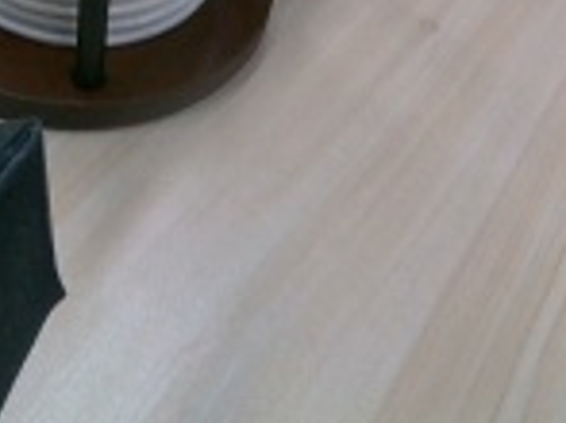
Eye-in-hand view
depth of the spot at pixel column 190, row 298: 18.6 centimetres
the spot at pixel column 386, row 217 distance to camera: 20.8 centimetres
the spot at pixel column 132, row 321 camera distance: 18.1 centimetres
direct distance the spot at pixel column 386, row 217–the spot at pixel column 190, row 298: 5.4 centimetres
depth gap the spot at pixel column 371, row 13 vs the spot at pixel column 144, row 201: 5.0 centimetres
